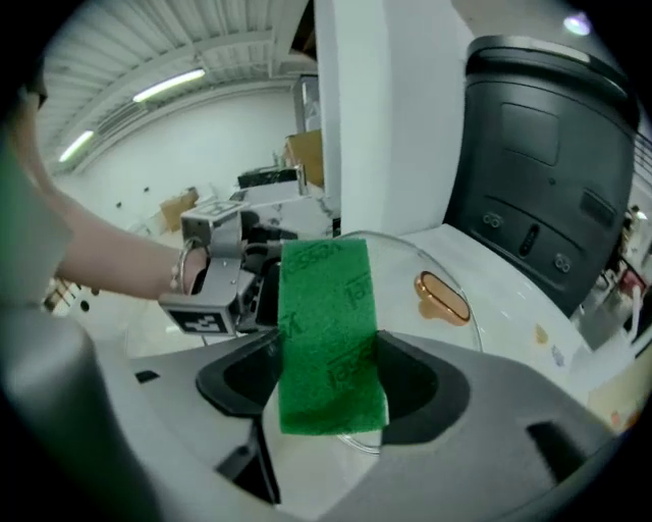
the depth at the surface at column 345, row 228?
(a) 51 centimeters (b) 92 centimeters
a
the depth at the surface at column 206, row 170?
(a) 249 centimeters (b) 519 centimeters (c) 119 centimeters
a
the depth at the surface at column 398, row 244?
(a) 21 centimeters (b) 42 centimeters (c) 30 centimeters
c
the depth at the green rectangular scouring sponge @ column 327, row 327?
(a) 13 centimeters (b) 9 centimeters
b
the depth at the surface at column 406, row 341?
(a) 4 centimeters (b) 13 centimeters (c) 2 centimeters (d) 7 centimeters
d
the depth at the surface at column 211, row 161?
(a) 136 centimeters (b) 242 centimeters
b
